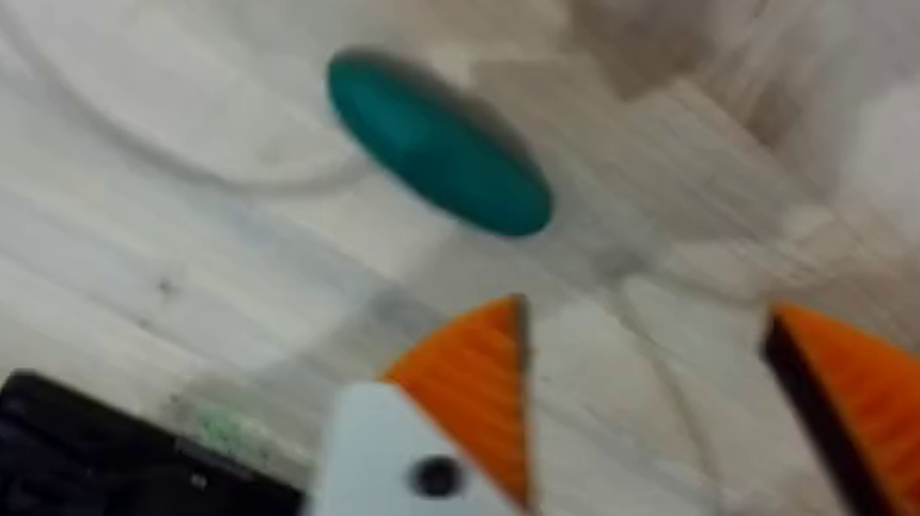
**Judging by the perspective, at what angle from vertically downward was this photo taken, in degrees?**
34 deg

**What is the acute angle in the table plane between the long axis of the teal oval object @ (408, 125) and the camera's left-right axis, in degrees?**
39 deg

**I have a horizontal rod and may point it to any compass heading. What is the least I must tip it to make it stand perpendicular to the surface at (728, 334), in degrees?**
90 deg

